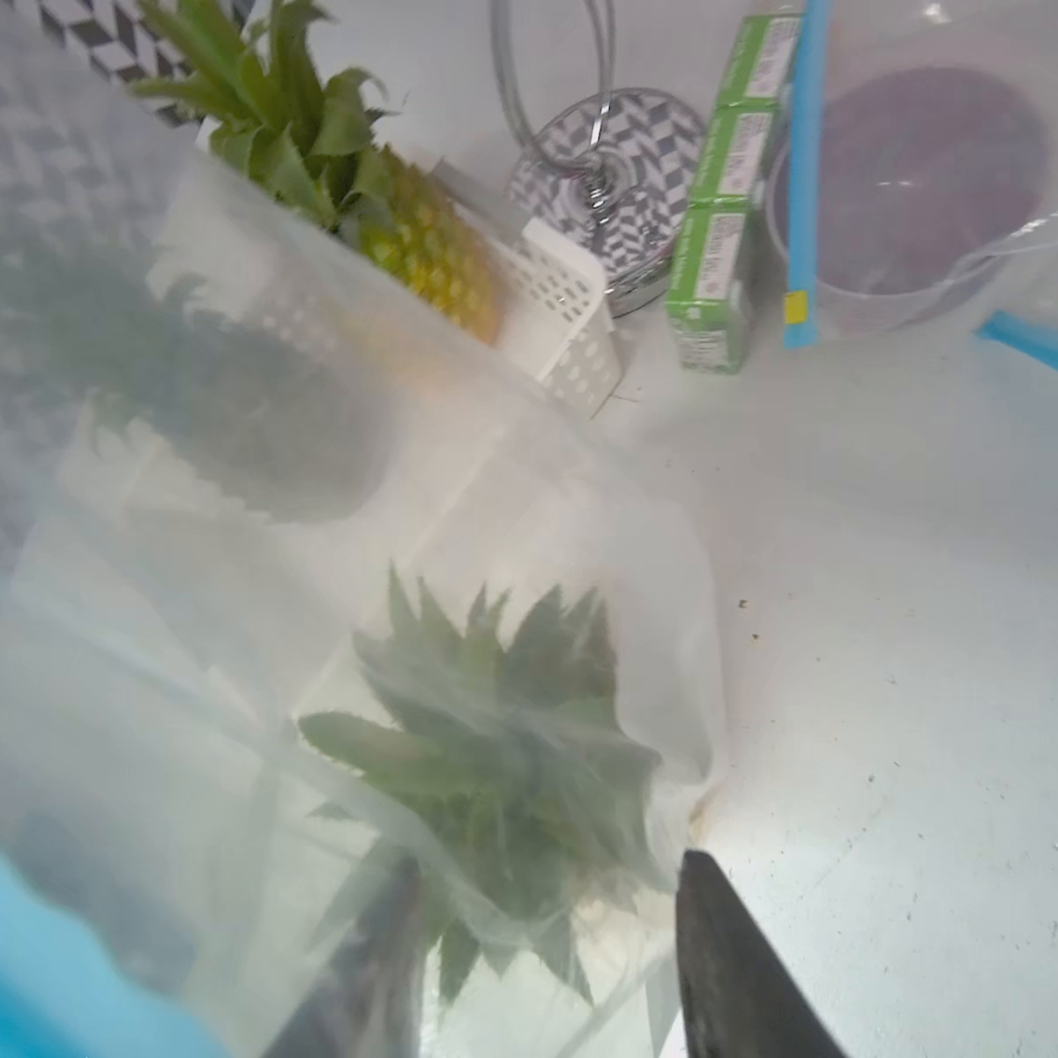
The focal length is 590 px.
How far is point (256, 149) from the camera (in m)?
0.25
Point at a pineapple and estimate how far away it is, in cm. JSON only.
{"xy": [294, 126], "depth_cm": 25.5}
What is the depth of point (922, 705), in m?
0.26
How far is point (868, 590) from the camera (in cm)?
27.8
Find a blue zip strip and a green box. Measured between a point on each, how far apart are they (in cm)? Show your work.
Blue zip strip: at (812, 38), depth ≈ 29.8 cm
Green box: at (706, 288), depth ≈ 29.5 cm
Gap in the image plane ≈ 13.1 cm
Depth gap = 29.8 − 29.5 = 0.3 cm
Distance = √(gap in the image plane² + depth gap²) = √(13.1² + 0.3²) = 13.1 cm
